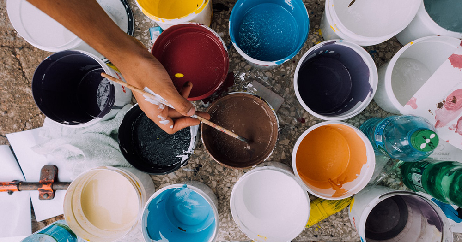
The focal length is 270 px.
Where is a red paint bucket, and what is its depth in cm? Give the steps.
Position in the image: (193, 57)
Endpoints: (166, 30), (219, 87)
Span in the image = √((219 - 166)² + (87 - 30)²) = 78 px
Physical span ≈ 16.3 cm
Distance = focal length × physical span / span in the image = 270 × 16.3 / 78 = 56.4 cm
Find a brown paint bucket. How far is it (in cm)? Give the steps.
Position in the image: (244, 125)
Endpoints: (220, 163), (261, 98)
Span in the image = √((261 - 220)² + (163 - 98)²) = 77 px
Physical span ≈ 15.8 cm
Distance = focal length × physical span / span in the image = 270 × 15.8 / 77 = 55.4 cm
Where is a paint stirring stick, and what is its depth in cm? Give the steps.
Position in the image: (169, 105)
Endpoints: (101, 73), (248, 141)
Span in the image = √((248 - 101)² + (141 - 73)²) = 162 px
Physical span ≈ 27.8 cm
Distance = focal length × physical span / span in the image = 270 × 27.8 / 162 = 46.3 cm
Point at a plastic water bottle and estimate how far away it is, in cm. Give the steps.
Position in the image: (402, 136)
Endpoints: (359, 128), (437, 143)
Span in the image = √((437 - 359)² + (143 - 128)²) = 79 px
Physical span ≈ 14.3 cm
Distance = focal length × physical span / span in the image = 270 × 14.3 / 79 = 48.9 cm
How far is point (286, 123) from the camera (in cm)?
59.4
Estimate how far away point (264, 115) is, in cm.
54.5
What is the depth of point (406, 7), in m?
0.519
